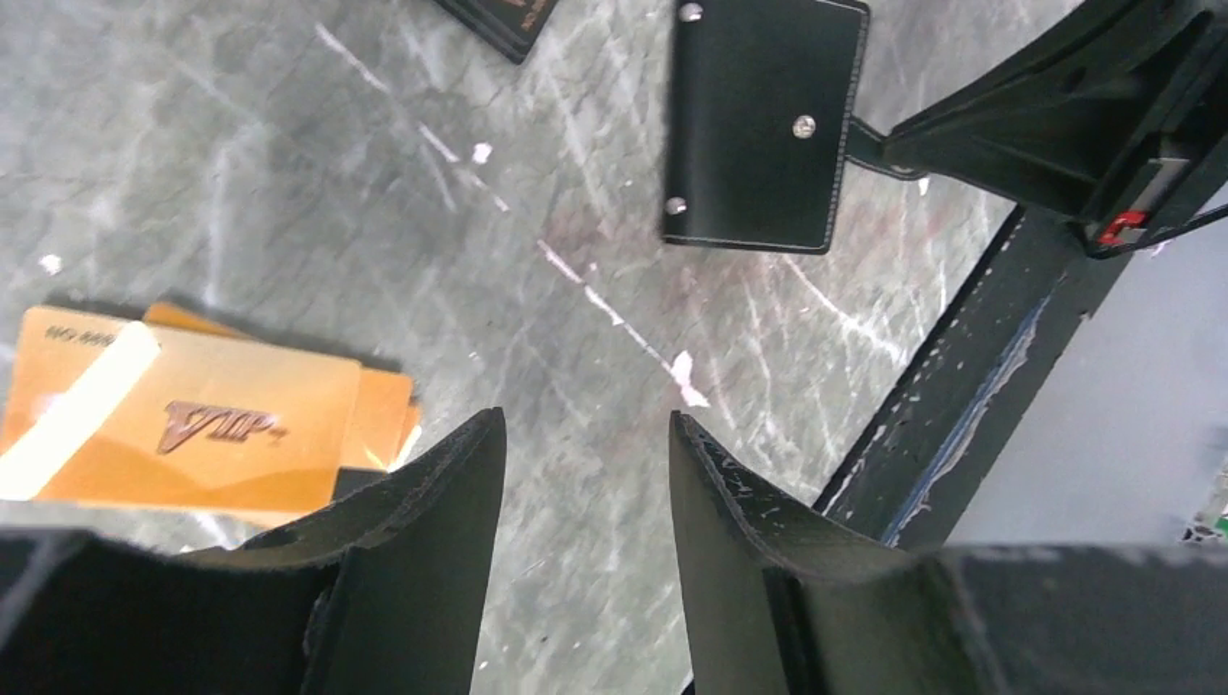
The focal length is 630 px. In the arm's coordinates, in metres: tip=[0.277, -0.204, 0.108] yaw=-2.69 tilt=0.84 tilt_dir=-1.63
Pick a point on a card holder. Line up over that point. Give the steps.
Card holder: pixel (765, 73)
Going straight down, the gripper lands at: (472, 355)
Gap right in the picture ≈ 0.117 m
Gap up in the picture ≈ 0.110 m
Picture right, in the arm's axes = (cos(yaw), sin(yaw)) = (cos(-2.69), sin(-2.69)) = (-0.900, -0.436)
Picture up, in the arm's axes = (-sin(yaw), cos(yaw)) = (0.436, -0.900)
Move = gap right · picture right + gap up · picture up = 0.117 · (-0.900, -0.436) + 0.110 · (0.436, -0.900) = (-0.057, -0.150) m
Goal = tip + move = (0.277, -0.204) + (-0.057, -0.150) = (0.220, -0.354) m
Distance to move = √((-0.057)² + (-0.150)²) = 0.160 m
Lined up already (within 0.02 m)? 0.160 ≥ 0.02, so no
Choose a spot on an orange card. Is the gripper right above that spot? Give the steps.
Orange card: pixel (219, 437)
Going straight down, the gripper lands at: (472, 355)
Gap right in the picture ≈ -0.083 m
Gap up in the picture ≈ -0.018 m
Picture right, in the arm's axes = (cos(yaw), sin(yaw)) = (cos(-2.69), sin(-2.69)) = (-0.900, -0.436)
Picture up, in the arm's axes = (-sin(yaw), cos(yaw)) = (0.436, -0.900)
Move = gap right · picture right + gap up · picture up = -0.083 · (-0.900, -0.436) + (-0.018) · (0.436, -0.900) = (0.067, 0.052) m
Goal = tip + move = (0.277, -0.204) + (0.067, 0.052) = (0.344, -0.152) m
Distance to move = √(0.067² + 0.052²) = 0.085 m
Lined up (within 0.02 m)? 0.085 ≥ 0.02, so no
